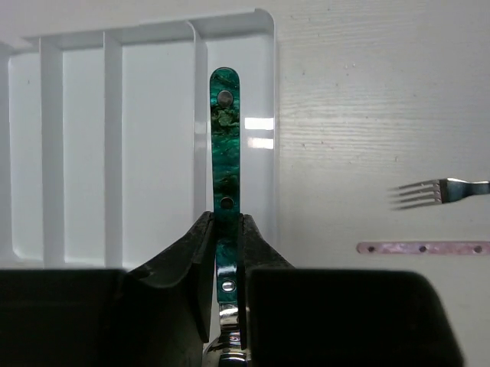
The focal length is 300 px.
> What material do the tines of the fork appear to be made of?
The tines appear to be made of metal.
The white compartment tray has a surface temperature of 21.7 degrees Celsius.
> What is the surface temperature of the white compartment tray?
The surface temperature of the white compartment tray is 21.7 degrees Celsius.
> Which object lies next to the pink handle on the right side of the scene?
The fork
> the depth at the teal-handled spoon at <226, 146>?
12.8 centimeters
> Report the longest visible dimension of the fork tines at <429, 192>.
3.5 centimeters
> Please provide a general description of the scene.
A dark gripper holds a utensil with a marbled green handle above a pale, wood-grained surface. A white tray with several compartments lies on the left. A fork and a pink handle are partly visible on the right.
> Planning a pinch grasp on the fork tines at <429, 192>: how wide is it?
2.3 centimeters
